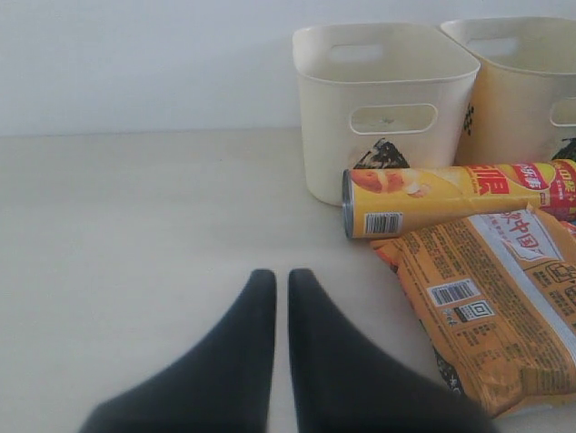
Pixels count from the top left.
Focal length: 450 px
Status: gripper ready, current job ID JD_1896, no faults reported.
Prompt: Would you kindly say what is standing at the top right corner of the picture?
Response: It is a cream-coloured plastic bin with a cut-out handle.

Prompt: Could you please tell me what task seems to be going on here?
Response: The gripper seems to be getting ready to pick up packaged items, perhaps to sort them into the bins.

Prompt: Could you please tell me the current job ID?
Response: JD_1896

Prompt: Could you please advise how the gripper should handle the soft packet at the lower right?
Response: Grip it gently and without squeezing hard, so the packaging isn't crushed or torn.

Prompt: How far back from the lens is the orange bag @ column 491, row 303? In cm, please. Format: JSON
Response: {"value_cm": 30.7}

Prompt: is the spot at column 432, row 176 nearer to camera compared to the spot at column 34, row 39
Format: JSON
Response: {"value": true}

